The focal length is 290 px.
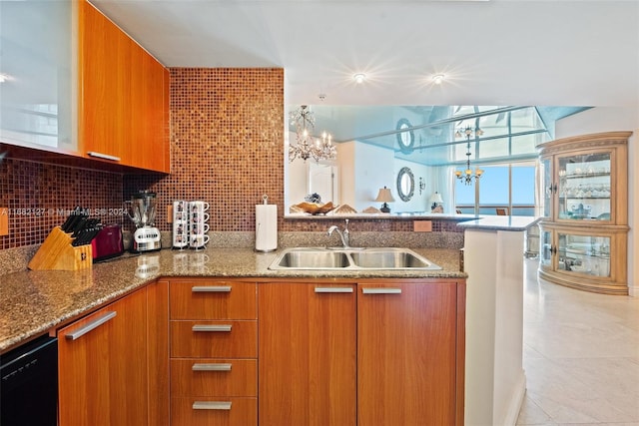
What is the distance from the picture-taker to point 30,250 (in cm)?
144

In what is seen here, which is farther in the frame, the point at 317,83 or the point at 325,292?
the point at 317,83

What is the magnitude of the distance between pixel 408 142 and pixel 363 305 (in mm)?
6298

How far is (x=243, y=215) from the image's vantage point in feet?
6.92

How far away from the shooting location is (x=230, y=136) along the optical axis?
209 centimetres

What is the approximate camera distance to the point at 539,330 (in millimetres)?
2764

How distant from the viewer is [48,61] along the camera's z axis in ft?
3.85

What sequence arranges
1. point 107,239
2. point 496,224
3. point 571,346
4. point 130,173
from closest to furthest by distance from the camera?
1. point 496,224
2. point 107,239
3. point 130,173
4. point 571,346

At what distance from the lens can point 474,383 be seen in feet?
4.54

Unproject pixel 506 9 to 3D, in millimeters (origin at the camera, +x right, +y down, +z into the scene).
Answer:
(958, -1043, 1493)

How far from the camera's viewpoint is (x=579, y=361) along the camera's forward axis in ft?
7.37

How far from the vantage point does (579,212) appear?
3988mm

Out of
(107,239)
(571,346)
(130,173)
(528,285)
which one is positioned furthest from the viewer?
(528,285)

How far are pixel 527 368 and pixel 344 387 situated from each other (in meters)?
1.65

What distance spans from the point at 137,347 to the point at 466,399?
152cm

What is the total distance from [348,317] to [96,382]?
99 cm

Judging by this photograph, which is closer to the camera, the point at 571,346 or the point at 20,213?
the point at 20,213

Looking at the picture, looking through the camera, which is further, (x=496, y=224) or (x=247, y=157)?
(x=247, y=157)

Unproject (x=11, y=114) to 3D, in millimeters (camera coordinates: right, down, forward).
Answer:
(-1088, -349, 1030)

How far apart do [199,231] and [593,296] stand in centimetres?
471

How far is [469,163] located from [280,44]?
7435 millimetres

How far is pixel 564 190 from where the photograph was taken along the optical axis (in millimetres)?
4129

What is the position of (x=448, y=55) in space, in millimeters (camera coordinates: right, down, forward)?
(861, -1051, 1943)
